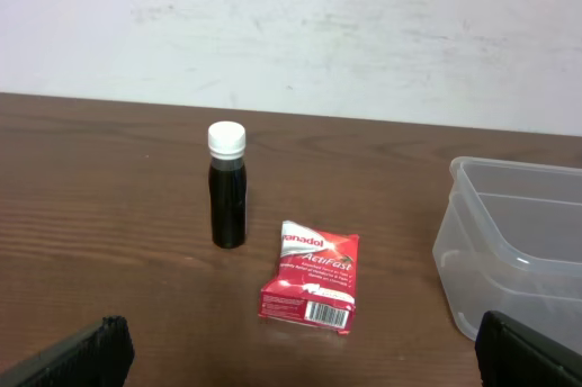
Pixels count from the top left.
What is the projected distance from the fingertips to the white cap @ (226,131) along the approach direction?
approx. 8.5 inches
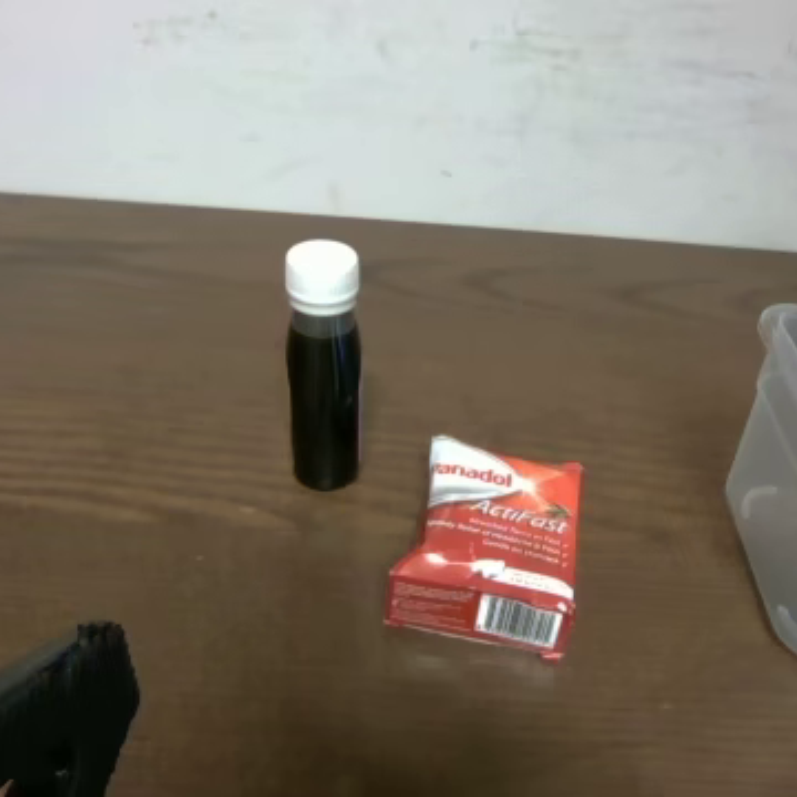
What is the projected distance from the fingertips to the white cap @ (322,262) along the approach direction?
approx. 8.4 inches
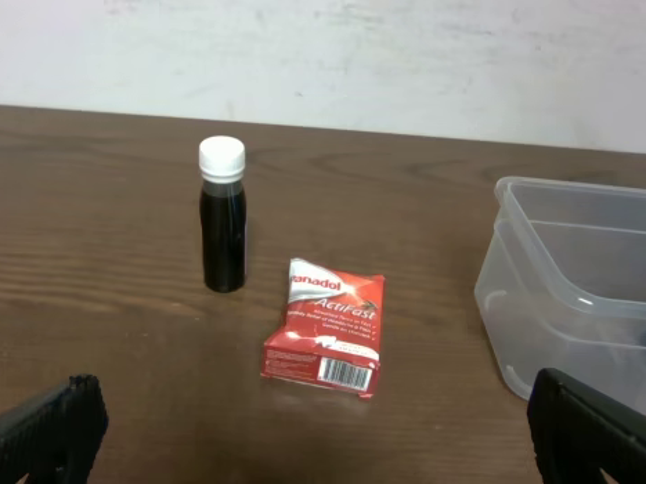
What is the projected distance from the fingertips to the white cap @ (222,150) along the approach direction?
approx. 8.4 inches
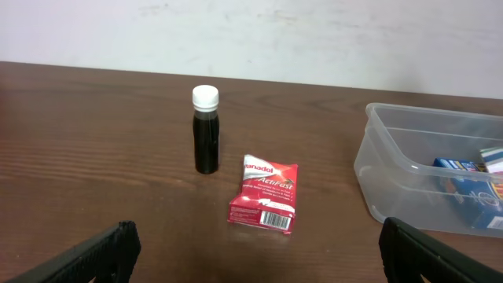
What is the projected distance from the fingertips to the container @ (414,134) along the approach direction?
approx. 9.2 inches
